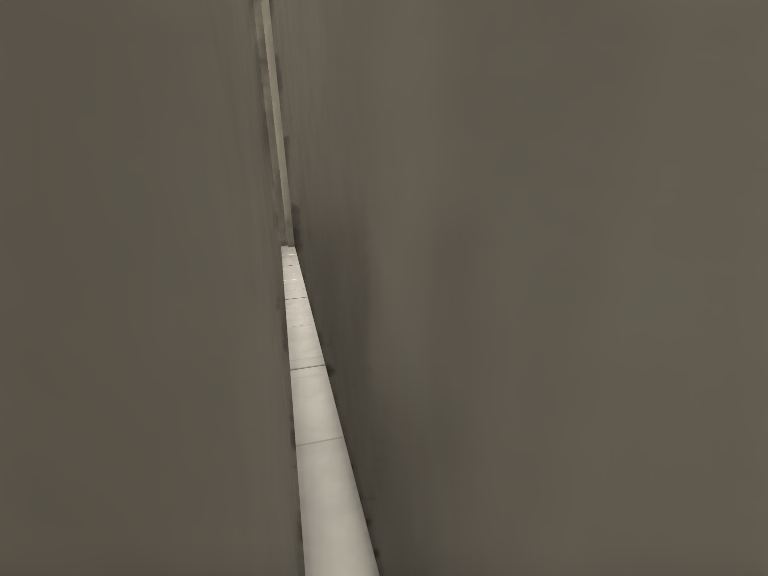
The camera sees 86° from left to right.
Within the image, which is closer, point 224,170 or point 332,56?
point 224,170

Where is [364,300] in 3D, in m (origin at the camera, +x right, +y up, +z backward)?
(-0.021, -0.014, -0.450)

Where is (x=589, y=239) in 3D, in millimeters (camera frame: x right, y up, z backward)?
(54, 13, -109)

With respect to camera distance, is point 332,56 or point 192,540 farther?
point 332,56

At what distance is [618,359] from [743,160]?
0.170 feet

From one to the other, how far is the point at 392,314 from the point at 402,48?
185mm

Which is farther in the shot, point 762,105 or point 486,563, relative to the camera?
point 486,563

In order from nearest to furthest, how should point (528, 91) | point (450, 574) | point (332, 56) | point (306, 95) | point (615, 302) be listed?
point (615, 302)
point (528, 91)
point (450, 574)
point (332, 56)
point (306, 95)

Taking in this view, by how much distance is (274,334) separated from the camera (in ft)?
1.543

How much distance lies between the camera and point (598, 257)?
107mm

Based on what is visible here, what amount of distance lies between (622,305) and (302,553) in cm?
61.2

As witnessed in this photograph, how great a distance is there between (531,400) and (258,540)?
0.375 feet

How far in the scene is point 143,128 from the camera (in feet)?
0.236

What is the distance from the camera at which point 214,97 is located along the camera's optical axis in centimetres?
17.3

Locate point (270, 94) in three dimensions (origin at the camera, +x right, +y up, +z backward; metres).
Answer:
(-0.792, 1.349, -2.881)

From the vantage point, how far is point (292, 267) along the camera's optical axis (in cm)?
244.4

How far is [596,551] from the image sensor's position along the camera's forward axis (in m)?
0.121

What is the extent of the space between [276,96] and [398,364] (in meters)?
2.939

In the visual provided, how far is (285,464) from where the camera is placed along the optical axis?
0.396m

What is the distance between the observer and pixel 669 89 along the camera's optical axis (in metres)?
0.083

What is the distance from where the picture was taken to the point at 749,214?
71 mm

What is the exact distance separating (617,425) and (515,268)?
0.195 feet

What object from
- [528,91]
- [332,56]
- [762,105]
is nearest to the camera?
[762,105]
